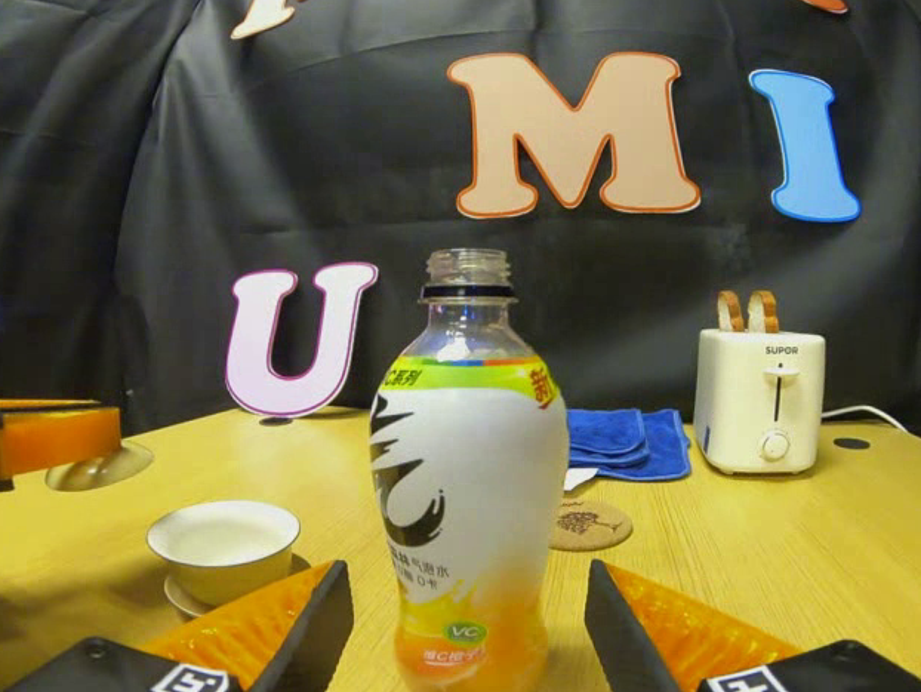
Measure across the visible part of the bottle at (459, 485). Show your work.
Physical size: about 5.9 cm
Endpoints: (373, 485), (561, 485)
Apparent size = 561 - 373 = 188 px
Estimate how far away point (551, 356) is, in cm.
71.7
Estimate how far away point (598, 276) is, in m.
0.67
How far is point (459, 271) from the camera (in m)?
0.15
